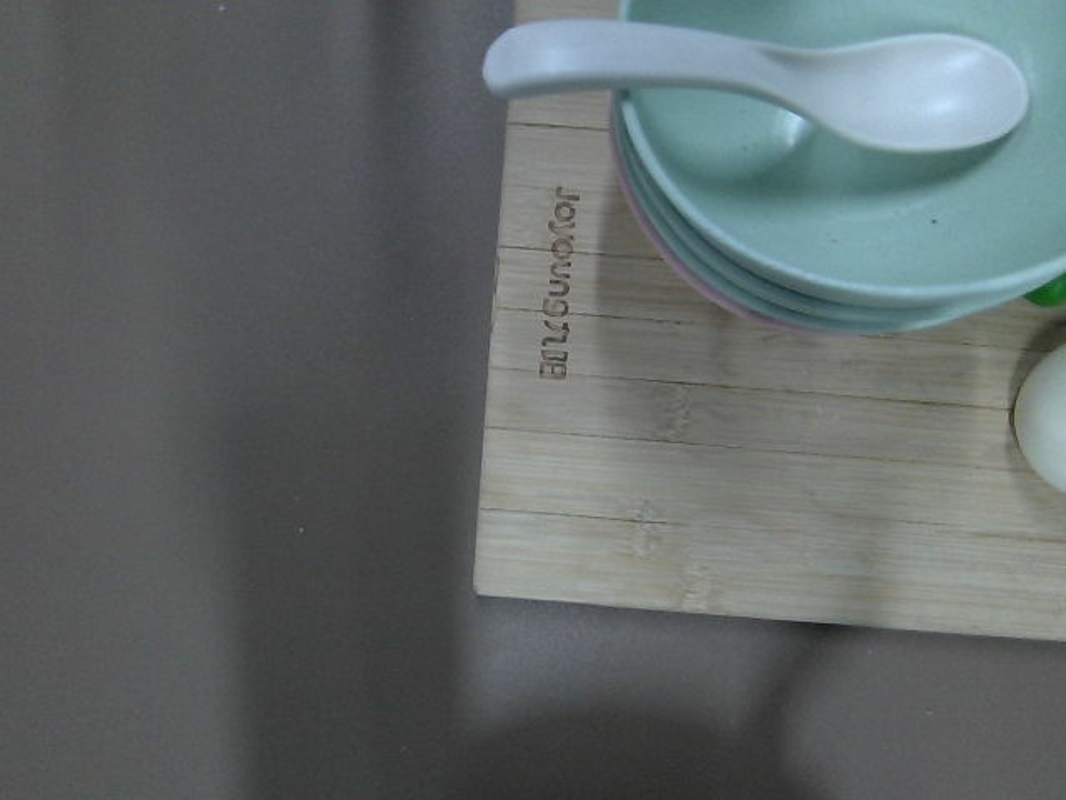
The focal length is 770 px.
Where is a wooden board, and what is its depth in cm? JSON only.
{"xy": [717, 462], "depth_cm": 28.6}
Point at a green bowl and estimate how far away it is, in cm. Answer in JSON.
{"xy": [838, 220], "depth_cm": 22.2}
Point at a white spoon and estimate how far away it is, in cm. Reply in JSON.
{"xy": [920, 92], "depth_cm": 21.3}
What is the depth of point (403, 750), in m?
0.308
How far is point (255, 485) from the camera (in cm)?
30.3
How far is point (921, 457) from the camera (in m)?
0.286
